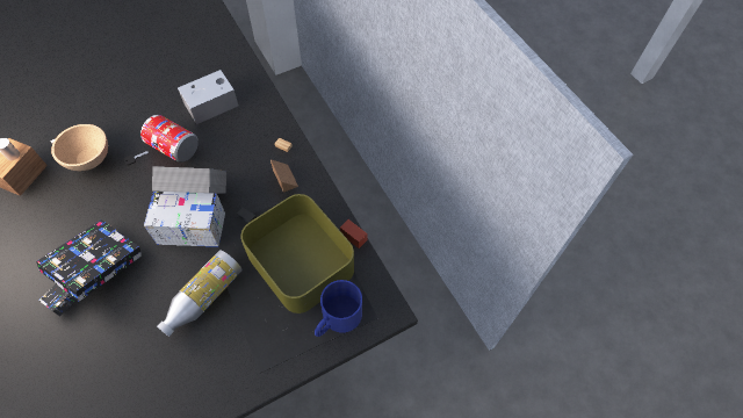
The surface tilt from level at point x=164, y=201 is 0°.
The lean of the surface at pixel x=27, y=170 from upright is 0°.
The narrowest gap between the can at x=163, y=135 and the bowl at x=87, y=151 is 7 cm.
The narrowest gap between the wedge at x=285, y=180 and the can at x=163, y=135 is 19 cm.
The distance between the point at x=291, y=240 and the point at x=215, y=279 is 18 cm.
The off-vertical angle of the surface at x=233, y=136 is 90°.
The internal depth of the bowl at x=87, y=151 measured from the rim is 5 cm.
